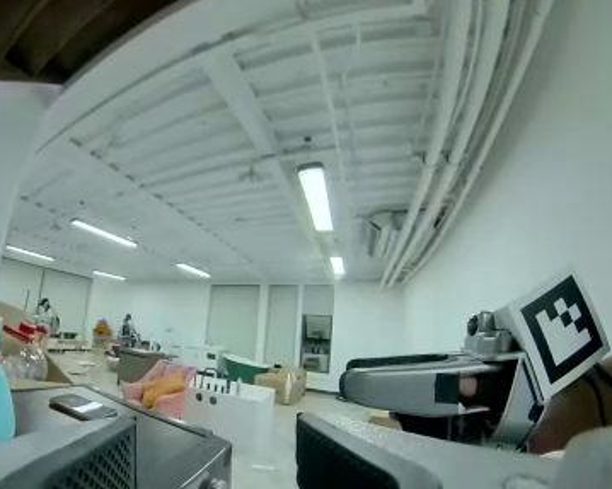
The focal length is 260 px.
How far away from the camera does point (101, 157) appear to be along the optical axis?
83.22 inches

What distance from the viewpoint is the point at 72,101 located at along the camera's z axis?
3.729 feet

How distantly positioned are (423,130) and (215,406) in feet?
11.630

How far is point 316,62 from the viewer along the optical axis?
154.5 cm

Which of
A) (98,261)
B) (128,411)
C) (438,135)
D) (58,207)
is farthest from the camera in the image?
(98,261)

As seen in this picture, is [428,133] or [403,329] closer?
[428,133]

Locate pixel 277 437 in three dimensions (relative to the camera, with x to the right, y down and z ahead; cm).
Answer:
(-23.8, 260.8, 291.7)

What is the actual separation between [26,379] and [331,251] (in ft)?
15.350

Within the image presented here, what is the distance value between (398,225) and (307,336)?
3385mm

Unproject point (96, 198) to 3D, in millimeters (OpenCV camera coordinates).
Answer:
(-2843, -768, 2782)

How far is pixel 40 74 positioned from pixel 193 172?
69.63 inches

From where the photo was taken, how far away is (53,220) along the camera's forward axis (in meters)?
3.074

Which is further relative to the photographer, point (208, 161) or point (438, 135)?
point (208, 161)

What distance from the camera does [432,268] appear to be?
3822 mm

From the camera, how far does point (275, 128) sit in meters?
2.107

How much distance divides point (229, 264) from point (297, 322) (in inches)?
80.56

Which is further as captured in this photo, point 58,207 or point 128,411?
point 58,207

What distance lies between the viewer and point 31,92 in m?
0.937

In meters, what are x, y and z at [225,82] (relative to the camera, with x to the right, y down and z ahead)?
(-0.417, -0.995, 1.391)

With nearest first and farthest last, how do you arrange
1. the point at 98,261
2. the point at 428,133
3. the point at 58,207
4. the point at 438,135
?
the point at 438,135 → the point at 428,133 → the point at 58,207 → the point at 98,261

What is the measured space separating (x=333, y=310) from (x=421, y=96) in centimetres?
473.3

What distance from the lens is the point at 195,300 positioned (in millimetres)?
5545

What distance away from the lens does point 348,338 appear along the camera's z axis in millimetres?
5527
